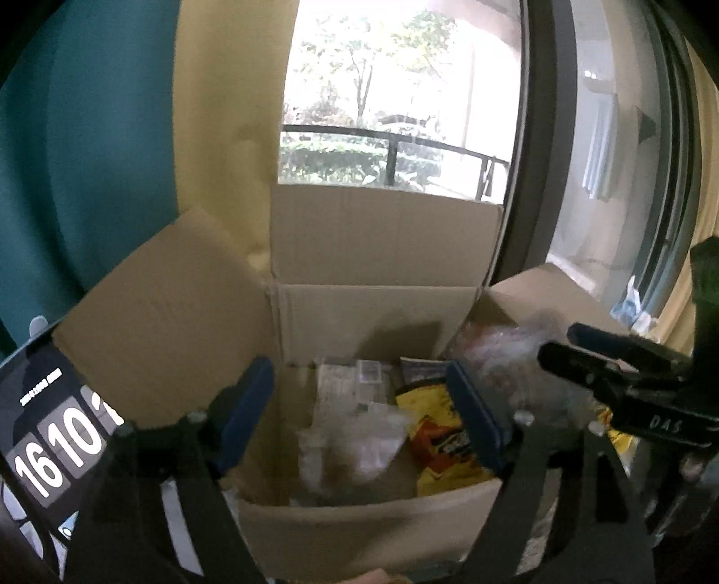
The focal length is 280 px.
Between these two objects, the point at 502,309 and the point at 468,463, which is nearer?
the point at 468,463

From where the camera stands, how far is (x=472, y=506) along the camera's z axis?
0.11m

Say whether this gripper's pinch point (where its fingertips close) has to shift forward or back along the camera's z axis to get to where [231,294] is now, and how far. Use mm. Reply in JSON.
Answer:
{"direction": "forward", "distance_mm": 78}

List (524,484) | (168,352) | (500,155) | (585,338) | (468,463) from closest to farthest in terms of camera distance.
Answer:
(524,484), (168,352), (585,338), (468,463), (500,155)

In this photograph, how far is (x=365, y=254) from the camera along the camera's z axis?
0.29 metres

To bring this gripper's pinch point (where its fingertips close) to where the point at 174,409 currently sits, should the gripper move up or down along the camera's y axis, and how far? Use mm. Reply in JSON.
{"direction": "down", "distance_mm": 23}

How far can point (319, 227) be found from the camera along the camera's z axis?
0.27 metres

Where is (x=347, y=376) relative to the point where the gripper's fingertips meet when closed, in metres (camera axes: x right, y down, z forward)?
(-0.011, 0.069, 0.188)

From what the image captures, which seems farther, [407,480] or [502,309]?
[502,309]

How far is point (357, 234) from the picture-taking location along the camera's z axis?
282 millimetres

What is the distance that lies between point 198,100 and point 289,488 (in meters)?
0.34

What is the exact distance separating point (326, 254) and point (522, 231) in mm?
274

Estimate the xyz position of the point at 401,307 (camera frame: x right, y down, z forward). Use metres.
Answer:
(0.053, 0.022, 0.331)

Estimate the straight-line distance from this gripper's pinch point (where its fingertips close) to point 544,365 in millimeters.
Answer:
113

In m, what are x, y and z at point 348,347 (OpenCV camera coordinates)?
(-0.012, 0.074, 0.347)

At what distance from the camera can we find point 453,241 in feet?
0.99

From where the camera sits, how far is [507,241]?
0.36 meters

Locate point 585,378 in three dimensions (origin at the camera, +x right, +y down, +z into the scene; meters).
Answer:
(0.122, 0.048, 0.104)

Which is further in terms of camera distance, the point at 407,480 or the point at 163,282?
the point at 407,480

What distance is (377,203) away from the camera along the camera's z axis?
26.8 cm

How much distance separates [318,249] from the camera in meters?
0.28

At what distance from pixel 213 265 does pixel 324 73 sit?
4.496 ft

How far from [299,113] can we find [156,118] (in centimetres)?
136.5

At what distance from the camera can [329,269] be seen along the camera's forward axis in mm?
298

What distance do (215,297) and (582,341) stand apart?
0.911 feet

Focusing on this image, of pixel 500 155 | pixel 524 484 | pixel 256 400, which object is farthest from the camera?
pixel 500 155

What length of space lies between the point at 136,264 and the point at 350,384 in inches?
10.02
